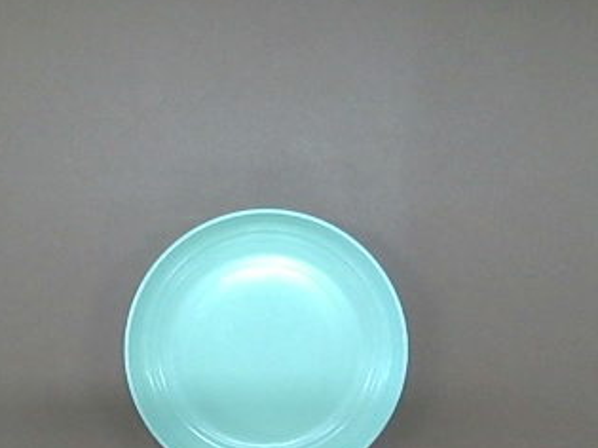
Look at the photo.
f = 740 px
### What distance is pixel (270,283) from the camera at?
Approximately 52.9 cm.

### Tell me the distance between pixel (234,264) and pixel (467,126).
Approximately 19.6 cm.

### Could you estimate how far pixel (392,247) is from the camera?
Approximately 54.3 cm.

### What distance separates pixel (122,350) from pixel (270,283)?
Approximately 11.9 cm.

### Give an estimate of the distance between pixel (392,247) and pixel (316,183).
Approximately 7.2 cm.

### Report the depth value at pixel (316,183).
Approximately 54.3 cm.

